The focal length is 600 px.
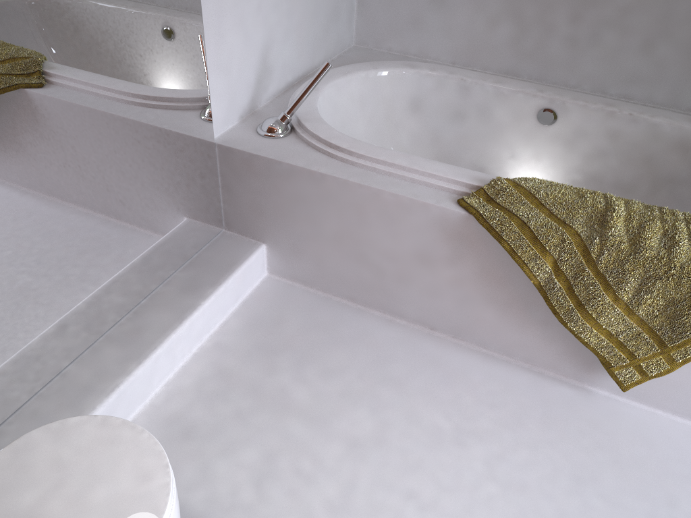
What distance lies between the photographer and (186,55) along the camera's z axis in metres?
1.58

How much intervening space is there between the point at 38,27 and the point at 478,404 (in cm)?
137

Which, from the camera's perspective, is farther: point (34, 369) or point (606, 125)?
point (606, 125)

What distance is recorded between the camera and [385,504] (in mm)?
1401

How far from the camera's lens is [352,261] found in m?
1.84

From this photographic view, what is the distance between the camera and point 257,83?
1975mm

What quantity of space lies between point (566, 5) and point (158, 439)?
197 cm

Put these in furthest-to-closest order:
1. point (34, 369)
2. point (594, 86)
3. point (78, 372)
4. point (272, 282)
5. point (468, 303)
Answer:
1. point (594, 86)
2. point (272, 282)
3. point (468, 303)
4. point (78, 372)
5. point (34, 369)

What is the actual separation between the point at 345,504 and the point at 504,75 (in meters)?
1.75

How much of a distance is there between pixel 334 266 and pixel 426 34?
44.7 inches

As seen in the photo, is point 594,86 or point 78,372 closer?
point 78,372

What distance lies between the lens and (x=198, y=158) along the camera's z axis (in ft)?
5.79

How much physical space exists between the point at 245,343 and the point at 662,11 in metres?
1.78

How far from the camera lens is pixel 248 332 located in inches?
71.8

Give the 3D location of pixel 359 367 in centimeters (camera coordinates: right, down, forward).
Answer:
(4, 31, 173)

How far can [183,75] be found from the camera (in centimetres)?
159

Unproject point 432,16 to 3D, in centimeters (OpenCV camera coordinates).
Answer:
(34, -96, 238)

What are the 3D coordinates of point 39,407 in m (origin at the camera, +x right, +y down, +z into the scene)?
(-0.73, 0.35, 1.42)

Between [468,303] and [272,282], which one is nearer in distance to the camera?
[468,303]

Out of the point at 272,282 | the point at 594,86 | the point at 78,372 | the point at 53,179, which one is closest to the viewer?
the point at 53,179

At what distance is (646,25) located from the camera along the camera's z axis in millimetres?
2078

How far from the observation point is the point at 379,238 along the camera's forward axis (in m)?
1.75

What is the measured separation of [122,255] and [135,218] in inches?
4.2
